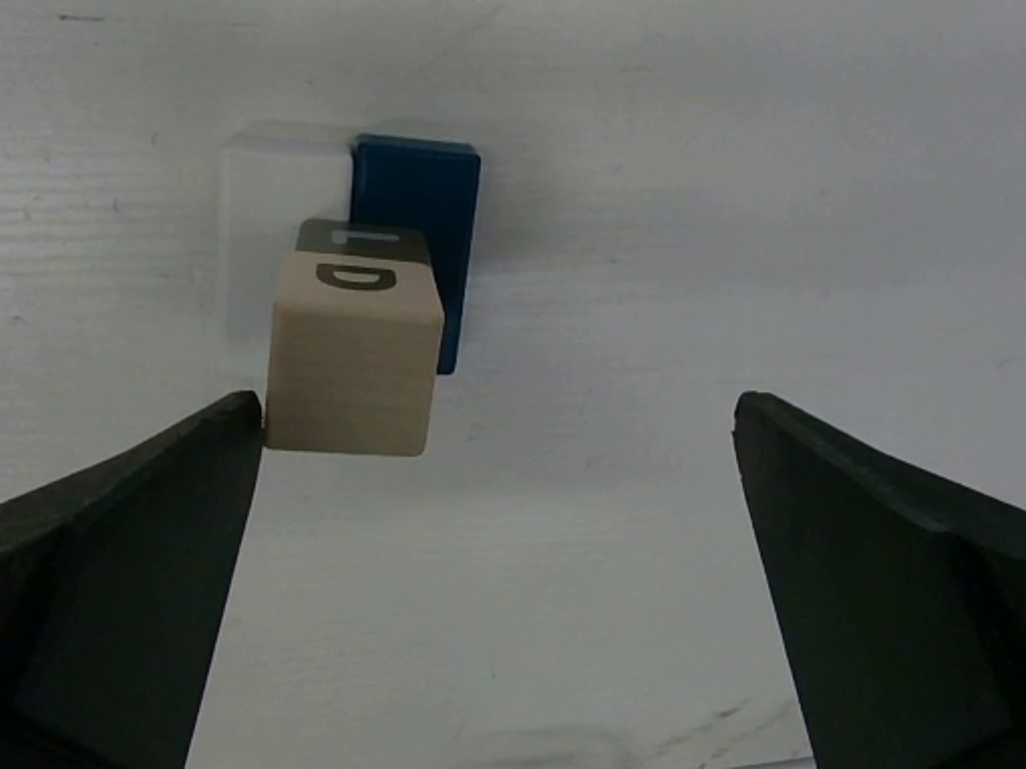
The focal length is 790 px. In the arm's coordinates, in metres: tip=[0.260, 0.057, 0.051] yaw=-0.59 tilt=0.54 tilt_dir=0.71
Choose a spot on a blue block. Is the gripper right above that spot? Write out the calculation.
Blue block: pixel (411, 184)
Going straight down, the gripper lands at: (471, 294)
Offset right in the picture ≈ -0.014 m
Offset up in the picture ≈ 0.029 m
Picture right, in the arm's axes = (cos(yaw), sin(yaw)) = (cos(-0.59), sin(-0.59)) = (0.831, -0.556)
Picture up, in the arm's axes = (-sin(yaw), cos(yaw)) = (0.556, 0.831)
Move = offset right × picture right + offset up × picture up = -0.014 × (0.831, -0.556) + 0.029 × (0.556, 0.831) = (0.004, 0.032) m
Target = tip + move = (0.260, 0.057) + (0.004, 0.032) = (0.264, 0.089) m
Length of the move = √(0.004² + 0.032²) = 0.032 m
Lined up (within 0.02 m)? 0.032 ≥ 0.02, so no
